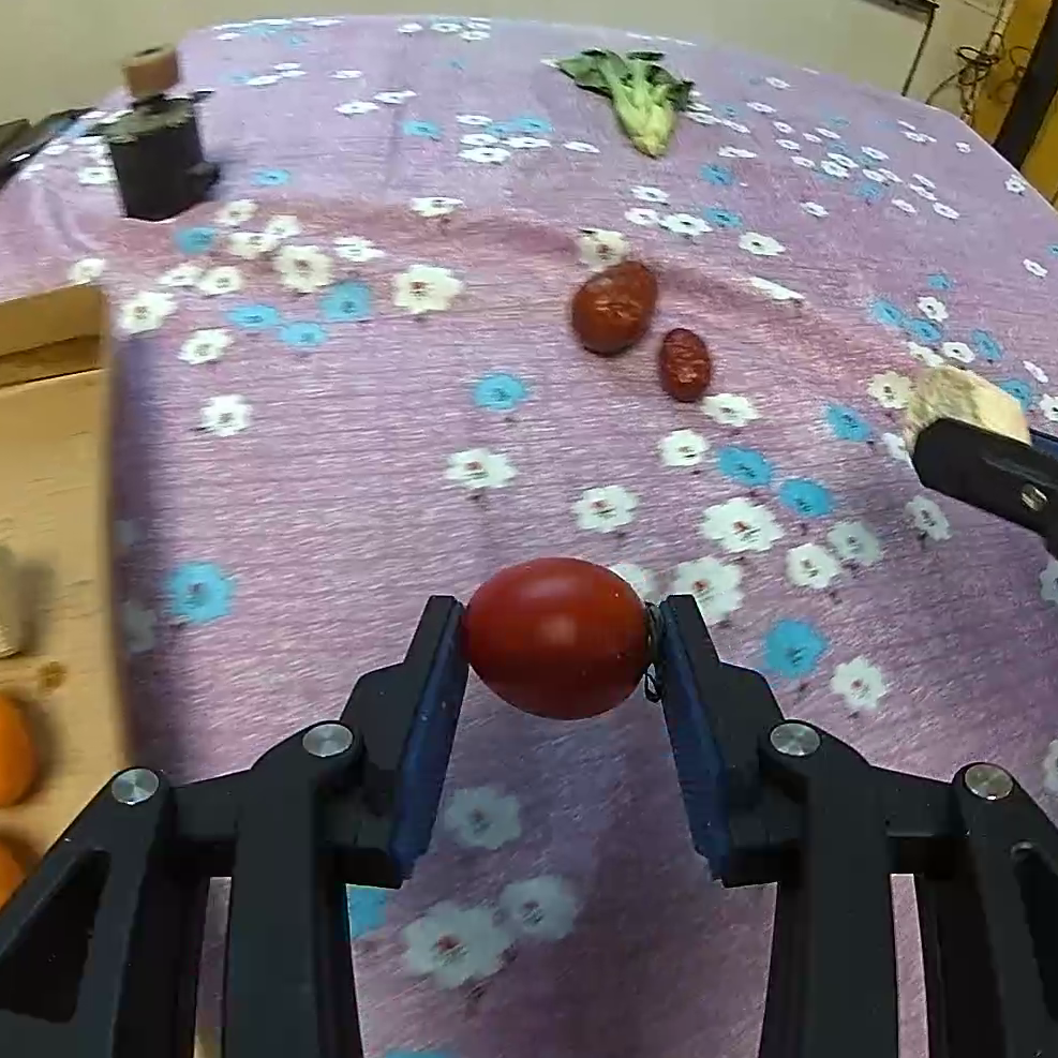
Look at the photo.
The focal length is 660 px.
The width across the red tomato works out to 3.3 cm.
Between the red tomato and the dark jar, the one closer to the camera is the red tomato.
The pale chunk has a depth from the camera of 15.2 cm.
